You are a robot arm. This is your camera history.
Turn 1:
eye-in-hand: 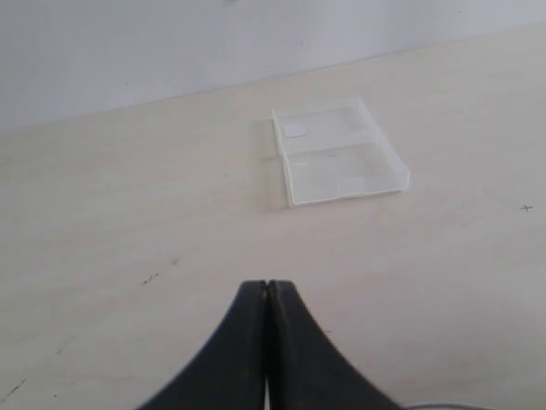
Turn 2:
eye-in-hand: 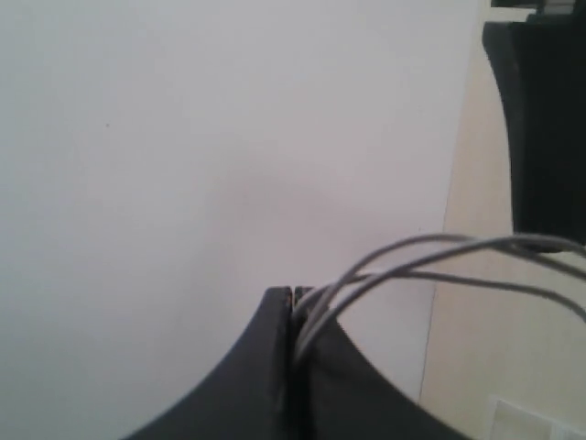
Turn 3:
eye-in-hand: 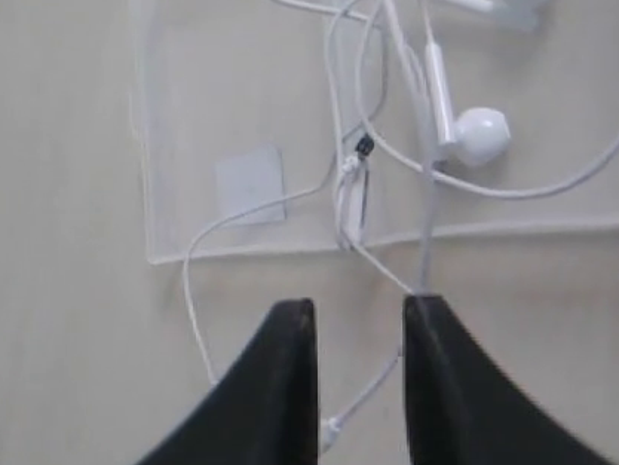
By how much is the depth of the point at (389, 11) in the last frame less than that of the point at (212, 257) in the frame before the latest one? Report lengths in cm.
34.0 centimetres.
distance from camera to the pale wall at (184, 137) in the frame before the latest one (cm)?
Approximately 58.4 centimetres.
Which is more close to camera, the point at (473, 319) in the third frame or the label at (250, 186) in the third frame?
The point at (473, 319) in the third frame.
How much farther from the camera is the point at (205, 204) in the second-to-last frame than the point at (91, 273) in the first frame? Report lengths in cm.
18.5 centimetres.
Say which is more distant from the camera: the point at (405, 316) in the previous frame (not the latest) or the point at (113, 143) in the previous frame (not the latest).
The point at (405, 316) in the previous frame (not the latest).
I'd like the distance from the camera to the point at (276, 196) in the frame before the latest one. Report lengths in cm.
Approximately 61.8 centimetres.
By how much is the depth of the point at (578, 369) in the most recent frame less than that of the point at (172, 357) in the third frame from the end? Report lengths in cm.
12.6 centimetres.
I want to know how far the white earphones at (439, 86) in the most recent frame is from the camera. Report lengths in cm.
Approximately 21.0 centimetres.
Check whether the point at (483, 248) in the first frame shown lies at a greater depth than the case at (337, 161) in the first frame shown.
No.
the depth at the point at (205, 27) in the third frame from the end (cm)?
Approximately 60.3 centimetres.
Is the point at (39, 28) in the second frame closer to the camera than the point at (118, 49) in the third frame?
No.
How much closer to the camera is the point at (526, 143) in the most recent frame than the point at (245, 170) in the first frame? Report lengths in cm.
29.3 centimetres.
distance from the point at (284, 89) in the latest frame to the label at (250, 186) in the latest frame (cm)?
Approximately 3.7 centimetres.
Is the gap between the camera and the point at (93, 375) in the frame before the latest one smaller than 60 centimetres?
Yes.
